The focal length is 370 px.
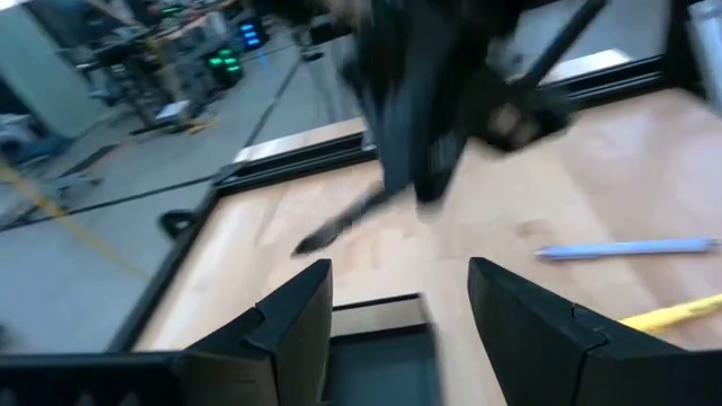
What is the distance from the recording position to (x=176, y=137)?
3967mm

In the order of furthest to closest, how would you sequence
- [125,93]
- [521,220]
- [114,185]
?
[125,93], [114,185], [521,220]

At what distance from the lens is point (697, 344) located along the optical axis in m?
0.259

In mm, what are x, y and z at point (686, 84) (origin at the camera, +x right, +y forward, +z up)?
(433, 485, 165)

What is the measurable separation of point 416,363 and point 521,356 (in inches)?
10.07

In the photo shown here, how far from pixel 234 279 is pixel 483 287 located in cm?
43.9

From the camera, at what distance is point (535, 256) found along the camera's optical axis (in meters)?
0.359

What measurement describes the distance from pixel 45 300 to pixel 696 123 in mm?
3083

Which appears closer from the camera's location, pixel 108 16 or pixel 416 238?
pixel 416 238

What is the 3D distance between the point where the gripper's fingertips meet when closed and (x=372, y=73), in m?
0.108

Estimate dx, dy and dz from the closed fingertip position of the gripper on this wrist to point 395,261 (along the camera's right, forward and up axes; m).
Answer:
(0.025, 0.305, -0.043)

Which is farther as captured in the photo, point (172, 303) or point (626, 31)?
point (626, 31)

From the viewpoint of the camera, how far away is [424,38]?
0.155 meters

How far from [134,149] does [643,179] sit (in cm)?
474.1

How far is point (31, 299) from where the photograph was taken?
232.0 cm

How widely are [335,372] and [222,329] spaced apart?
29.1 cm

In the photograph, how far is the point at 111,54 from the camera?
3765mm

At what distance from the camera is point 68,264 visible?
8.293ft

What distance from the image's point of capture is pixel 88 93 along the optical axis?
4.792 metres

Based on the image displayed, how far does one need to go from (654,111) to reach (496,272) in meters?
0.532

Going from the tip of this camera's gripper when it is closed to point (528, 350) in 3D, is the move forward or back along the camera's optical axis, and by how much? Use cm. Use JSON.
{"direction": "back", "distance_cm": 3.6}

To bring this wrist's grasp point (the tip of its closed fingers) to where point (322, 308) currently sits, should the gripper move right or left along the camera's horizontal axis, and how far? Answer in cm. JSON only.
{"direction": "left", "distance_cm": 2.0}

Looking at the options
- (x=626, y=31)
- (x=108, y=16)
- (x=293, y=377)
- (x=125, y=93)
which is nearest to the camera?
(x=293, y=377)

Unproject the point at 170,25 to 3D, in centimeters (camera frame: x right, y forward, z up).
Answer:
(-232.2, 434.9, 218.2)

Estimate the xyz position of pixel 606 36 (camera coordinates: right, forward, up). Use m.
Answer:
(1.701, 2.533, 1.193)

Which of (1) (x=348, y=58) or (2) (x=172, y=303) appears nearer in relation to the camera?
(1) (x=348, y=58)

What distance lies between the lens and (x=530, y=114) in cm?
21.4
